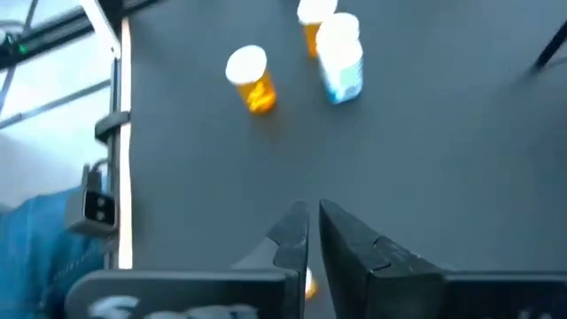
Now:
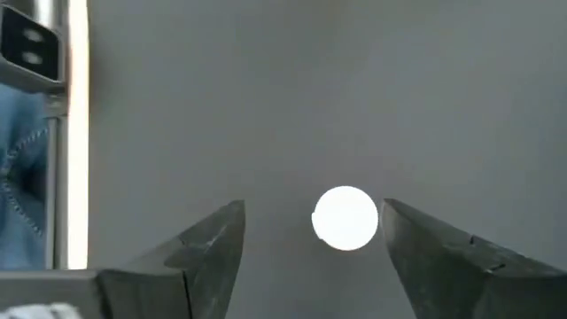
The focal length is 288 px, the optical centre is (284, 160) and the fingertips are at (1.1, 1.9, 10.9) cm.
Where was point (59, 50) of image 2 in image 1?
[115, 206]
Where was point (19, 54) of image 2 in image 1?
[94, 214]
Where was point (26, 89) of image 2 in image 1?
[94, 234]
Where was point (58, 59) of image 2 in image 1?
[114, 212]
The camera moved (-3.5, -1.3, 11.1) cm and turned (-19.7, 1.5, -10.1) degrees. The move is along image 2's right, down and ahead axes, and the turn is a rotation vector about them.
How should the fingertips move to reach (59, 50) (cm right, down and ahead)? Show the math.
Same point in image 1: (115, 206)
Lens distortion: small
With the camera's turn undone = (115, 206) rotated by (19.7, -1.5, 10.1) degrees = (104, 74)
Shift in x = 104 − 59 = 45 px
Pixels from centre = 104 − 284 = -180 px
Depth = (focal length × move right − pixels from centre × move ahead) / shift = (288 × (-3.5) − (-180) × 11.1) / 45 = (-1008 − (-1998)) / 45 = 990 / 45 = 22.0 cm
Right of the camera ≈ -17.5 cm
Down from the camera ≈ -8.5 cm
From the fingertips = (right, down, depth) − fingertips = (-17.5, -8.5, 22.0) − (1.1, 1.9, 10.9) = (-18.6, -10.4, 11.1) cm
Would the fingertips close on that exact spot? no
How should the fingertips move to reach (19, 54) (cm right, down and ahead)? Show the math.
Same point in image 1: (94, 214)
Lens distortion: small
With the camera's turn undone = (94, 214) rotated by (19.7, -1.5, 10.1) degrees = (82, 78)
Shift in x = 82 − 19 = 63 px
Pixels from centre = 82 − 284 = -202 px
Depth = (focal length × move right − pixels from centre × move ahead) / shift = (288 × (-3.5) − (-202) × 11.1) / 63 = (-1008 − (-2242.2)) / 63 = 1234.2 / 63 = 19.6 cm
Right of the camera ≈ -18.3 cm
Down from the camera ≈ -7.3 cm
From the fingertips = (right, down, depth) − fingertips = (-18.3, -7.3, 19.6) − (1.1, 1.9, 10.9) = (-19.4, -9.2, 8.7) cm
Would the fingertips close on that exact spot? no
